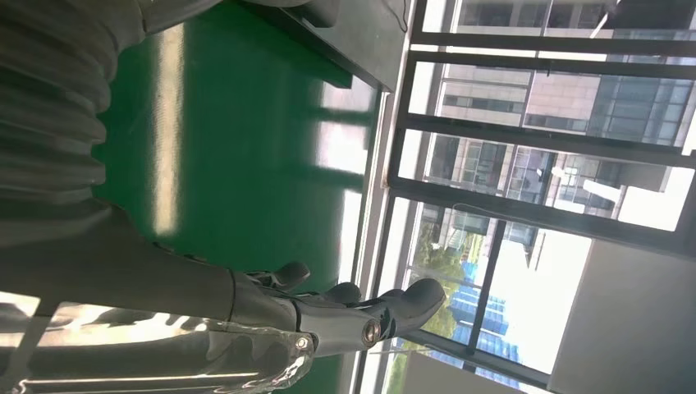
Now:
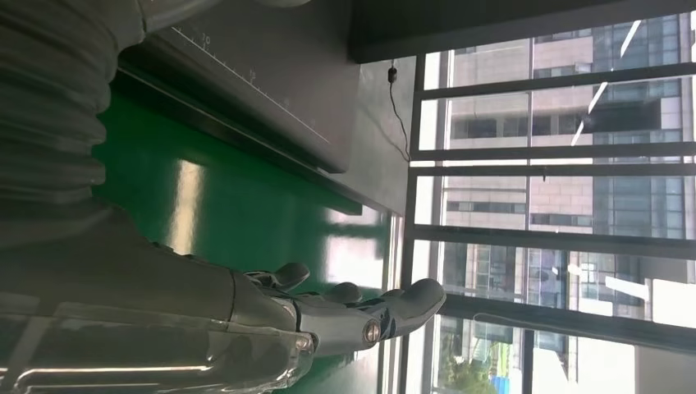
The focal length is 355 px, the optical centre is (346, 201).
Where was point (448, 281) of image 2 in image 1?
[435, 174]
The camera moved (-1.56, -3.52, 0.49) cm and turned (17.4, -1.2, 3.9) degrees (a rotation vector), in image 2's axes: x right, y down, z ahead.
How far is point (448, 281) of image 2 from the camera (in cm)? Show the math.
In image 1: (435, 174)
Lens distortion: small
Corrected for the turn = (435, 174) rotated by (-17.4, 1.2, -3.9) degrees = (447, 277)
Parallax in y = 277 - 281 = -4 px, too small to triangulate
Depth by eye ≈ 281.7 cm
